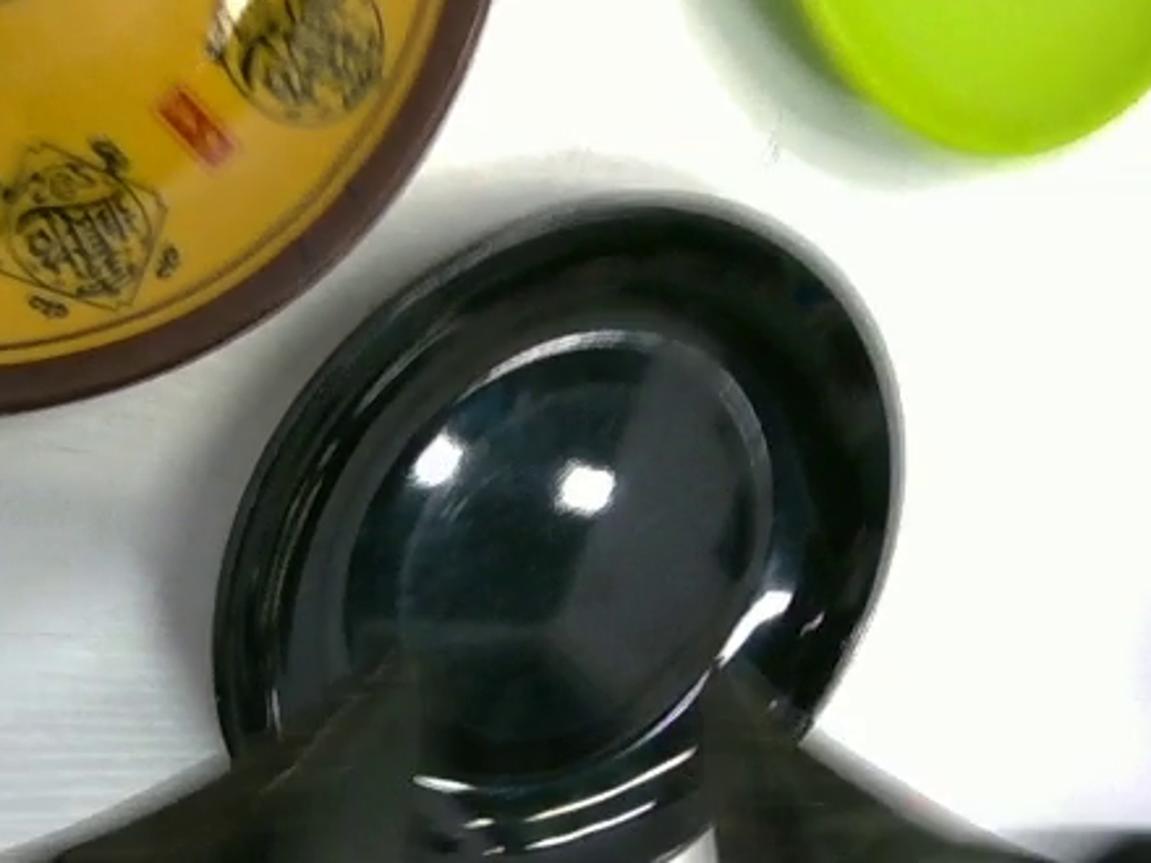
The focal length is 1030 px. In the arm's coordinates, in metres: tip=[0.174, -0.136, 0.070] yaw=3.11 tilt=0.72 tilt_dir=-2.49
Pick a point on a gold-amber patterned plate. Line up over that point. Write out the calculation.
Gold-amber patterned plate: at (77, 145)
Spot straight below the gripper: (414, 554)
Offset right in the picture: about -0.042 m
Offset up in the picture: about 0.072 m
Picture right, in the arm's axes = (cos(yaw), sin(yaw)) = (cos(3.11), sin(3.11)) = (-1.000, 0.032)
Picture up, in the arm's axes = (-sin(yaw), cos(yaw)) = (-0.032, -1.000)
Move = offset right * picture right + offset up * picture up = -0.042 * (-1.000, 0.032) + 0.072 * (-0.032, -1.000) = (0.040, -0.073) m
Goal = tip + move = (0.174, -0.136) + (0.040, -0.073) = (0.214, -0.209) m
Length of the move = sqrt(0.040^2 + (-0.073)^2) = 0.083 m
Lined up to begin with (within 0.02 m)? 0.083 >= 0.02, so no
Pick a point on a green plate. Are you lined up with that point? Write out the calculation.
Green plate: at (1000, 37)
Spot straight below the gripper: (414, 554)
Offset right in the picture: about 0.130 m
Offset up in the picture: about 0.084 m
Picture right, in the arm's axes = (cos(yaw), sin(yaw)) = (cos(3.11), sin(3.11)) = (-1.000, 0.032)
Picture up, in the arm's axes = (-sin(yaw), cos(yaw)) = (-0.032, -1.000)
Move = offset right * picture right + offset up * picture up = 0.130 * (-1.000, 0.032) + 0.084 * (-0.032, -1.000) = (-0.133, -0.080) m
Goal = tip + move = (0.174, -0.136) + (-0.133, -0.080) = (0.041, -0.216) m
Length of the move = sqrt((-0.133)^2 + (-0.080)^2) = 0.155 m
Lined up (within 0.02 m)? 0.155 >= 0.02, so no
